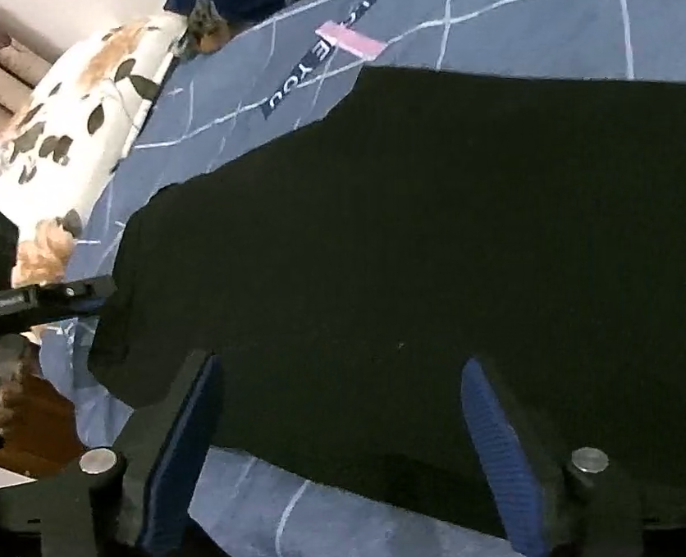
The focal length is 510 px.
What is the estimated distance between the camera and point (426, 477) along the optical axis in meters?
0.18

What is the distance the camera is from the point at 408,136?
25.5 cm

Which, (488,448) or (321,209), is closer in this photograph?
(488,448)

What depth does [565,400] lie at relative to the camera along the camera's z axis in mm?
155

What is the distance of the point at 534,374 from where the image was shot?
166 millimetres

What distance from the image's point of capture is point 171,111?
0.60 meters

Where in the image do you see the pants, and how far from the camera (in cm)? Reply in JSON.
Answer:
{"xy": [589, 248], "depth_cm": 17.0}

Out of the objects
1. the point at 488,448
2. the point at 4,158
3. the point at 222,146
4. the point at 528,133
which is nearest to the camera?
the point at 488,448

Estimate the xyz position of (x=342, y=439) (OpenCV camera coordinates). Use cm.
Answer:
(0.0, 6.8, 20.5)

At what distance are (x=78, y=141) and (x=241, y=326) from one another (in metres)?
0.59

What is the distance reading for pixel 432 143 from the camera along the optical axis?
24.2 centimetres

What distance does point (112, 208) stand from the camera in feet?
1.96

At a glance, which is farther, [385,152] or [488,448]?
[385,152]

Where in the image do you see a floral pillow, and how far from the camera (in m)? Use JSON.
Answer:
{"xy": [56, 150], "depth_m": 0.696}

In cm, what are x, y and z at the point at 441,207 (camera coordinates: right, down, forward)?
(4.5, -3.2, 22.4)

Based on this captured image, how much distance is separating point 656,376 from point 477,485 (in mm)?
72

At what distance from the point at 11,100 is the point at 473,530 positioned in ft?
3.87

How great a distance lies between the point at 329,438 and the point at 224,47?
1.631 ft

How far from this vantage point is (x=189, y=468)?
91 mm
